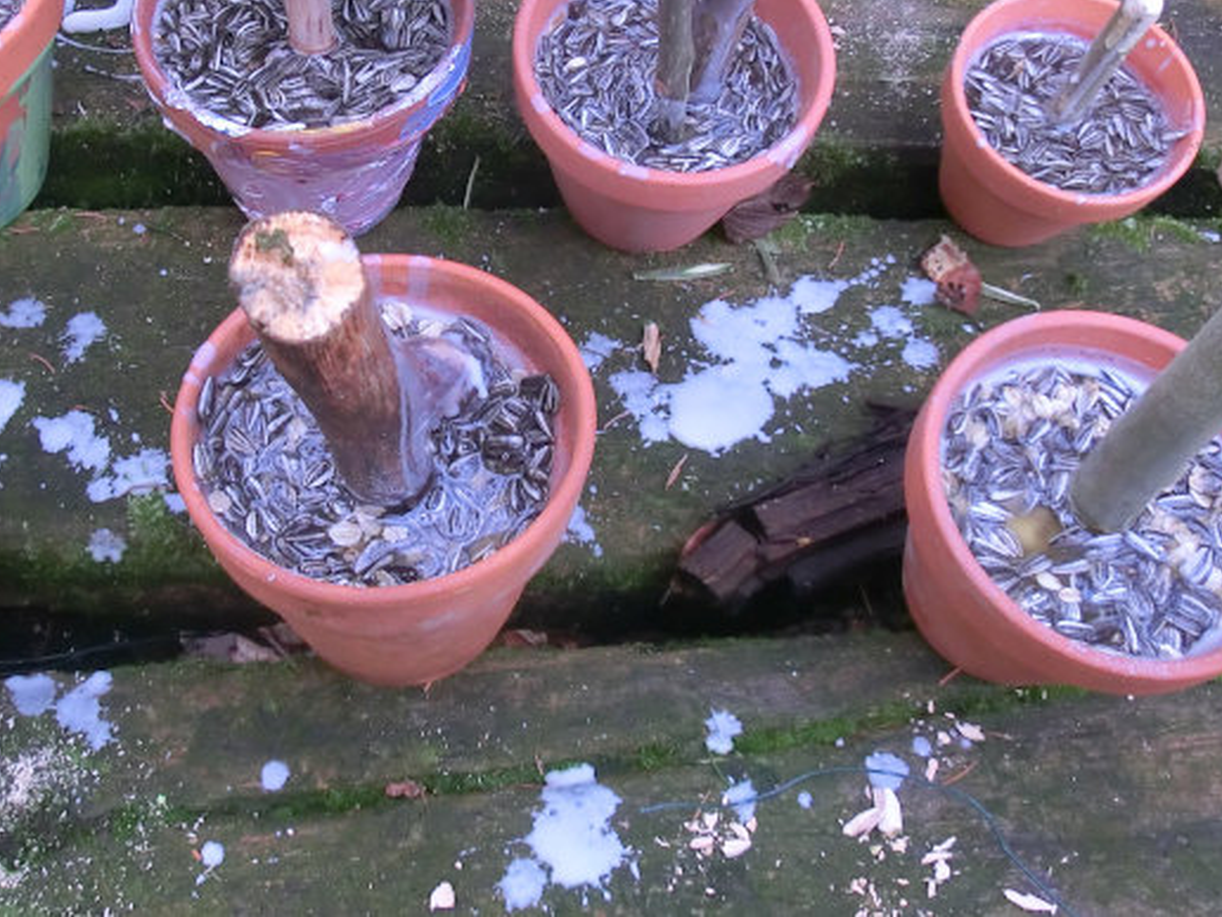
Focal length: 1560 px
Looking at the picture, what's the actual width of the painted flower pot at 436,603? Measure in centimetres. Just the number.
Answer:
10.4
What's the camera depth reading for the painted flower pot at 436,603? Measure in centimetres. Just the number.
Answer:
36.8
